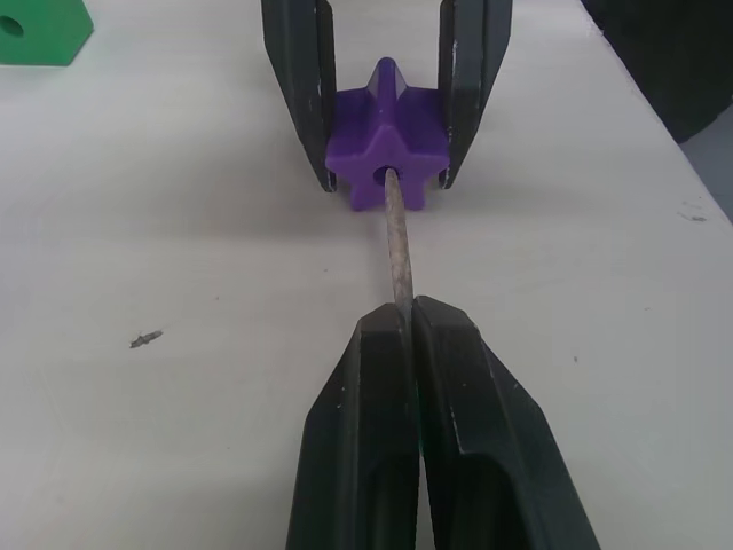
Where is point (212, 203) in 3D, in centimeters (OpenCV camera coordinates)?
(-4.4, -2.0, 12.9)

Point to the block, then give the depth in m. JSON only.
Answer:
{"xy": [387, 136], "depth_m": 0.106}

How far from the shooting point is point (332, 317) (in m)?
0.109

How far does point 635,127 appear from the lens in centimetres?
15.6

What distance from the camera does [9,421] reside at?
9.4 centimetres

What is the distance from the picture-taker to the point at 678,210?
0.134m

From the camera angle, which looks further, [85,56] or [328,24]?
[85,56]

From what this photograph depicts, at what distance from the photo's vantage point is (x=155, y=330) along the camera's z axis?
0.350 feet

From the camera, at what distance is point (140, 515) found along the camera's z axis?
8.4 centimetres

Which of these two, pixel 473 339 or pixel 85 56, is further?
pixel 85 56

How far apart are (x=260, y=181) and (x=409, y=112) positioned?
0.049m

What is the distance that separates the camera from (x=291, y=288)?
11.4cm

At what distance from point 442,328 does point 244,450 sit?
0.159 ft

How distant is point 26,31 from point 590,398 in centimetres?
21.5

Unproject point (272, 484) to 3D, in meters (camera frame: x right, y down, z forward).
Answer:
(-0.019, 0.042, 0.088)

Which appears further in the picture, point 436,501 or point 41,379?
point 41,379

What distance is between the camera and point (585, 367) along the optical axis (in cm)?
10.4

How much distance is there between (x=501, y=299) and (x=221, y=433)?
7.2cm
